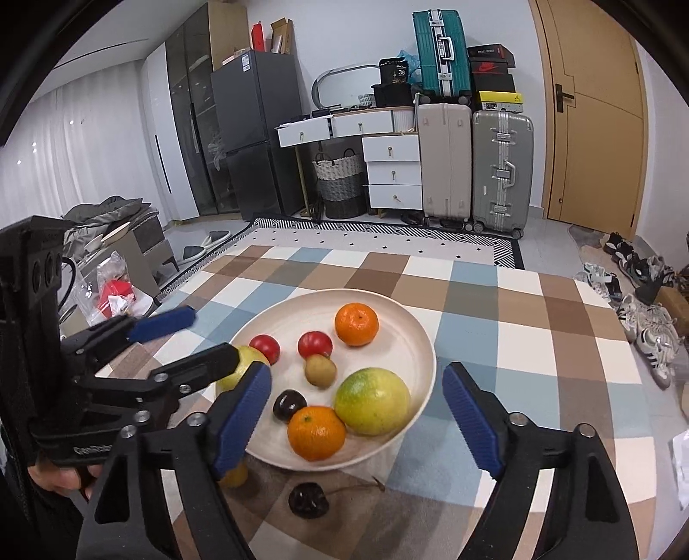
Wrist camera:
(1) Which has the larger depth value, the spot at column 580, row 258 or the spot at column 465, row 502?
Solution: the spot at column 580, row 258
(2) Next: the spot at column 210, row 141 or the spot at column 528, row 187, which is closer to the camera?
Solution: the spot at column 528, row 187
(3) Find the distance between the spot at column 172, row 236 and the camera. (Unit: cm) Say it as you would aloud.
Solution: two hundred seventy-nine centimetres
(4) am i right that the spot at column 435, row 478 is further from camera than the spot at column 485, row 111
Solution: no
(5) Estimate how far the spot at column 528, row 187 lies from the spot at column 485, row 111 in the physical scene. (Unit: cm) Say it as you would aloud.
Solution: fifty-six centimetres
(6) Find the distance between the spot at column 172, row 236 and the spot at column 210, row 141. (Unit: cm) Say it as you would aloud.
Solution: one hundred thirty-seven centimetres
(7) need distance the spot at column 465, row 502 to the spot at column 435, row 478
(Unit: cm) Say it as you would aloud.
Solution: three centimetres
